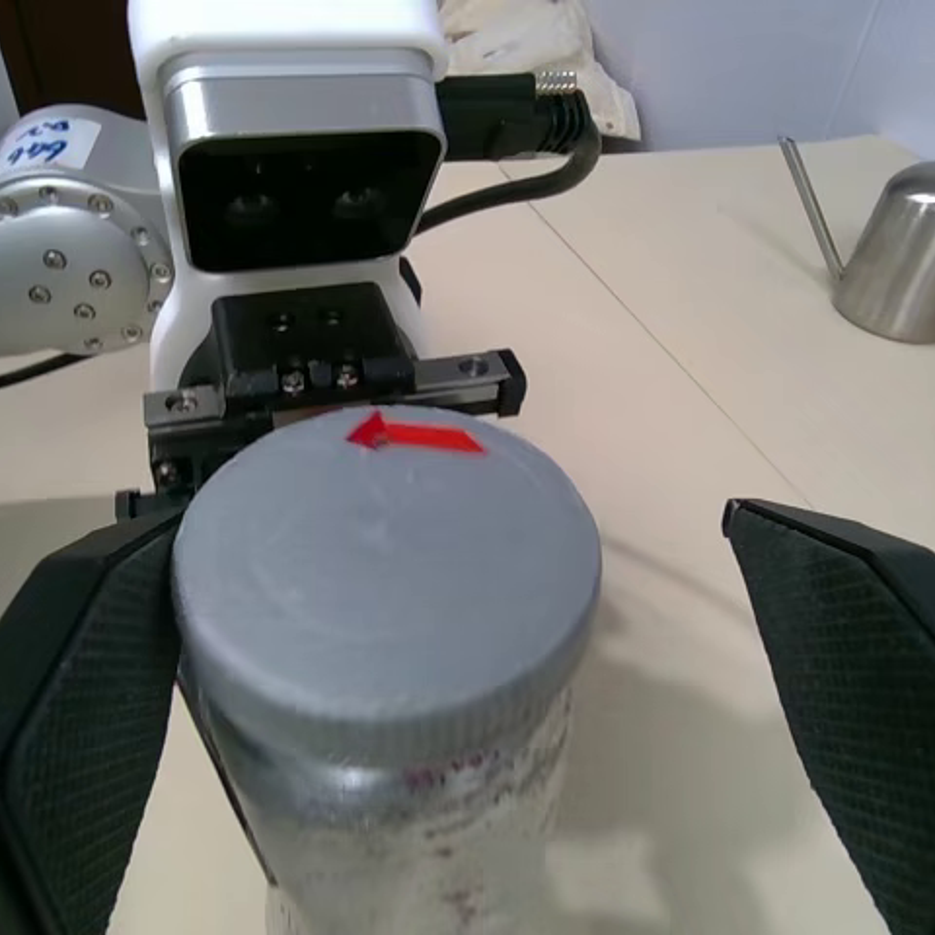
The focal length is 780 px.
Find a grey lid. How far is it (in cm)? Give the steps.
Location: (384, 604)
Endpoints: (174, 585), (597, 585)
Size in pixels = 597 - 174 = 423 px
Physical size: about 4.6 cm
Distance = focal length * physical size / size in pixels = 780 * 4.6 / 423 = 8.5 cm
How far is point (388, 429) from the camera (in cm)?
10.2
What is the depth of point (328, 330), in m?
0.149
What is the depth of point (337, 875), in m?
0.089
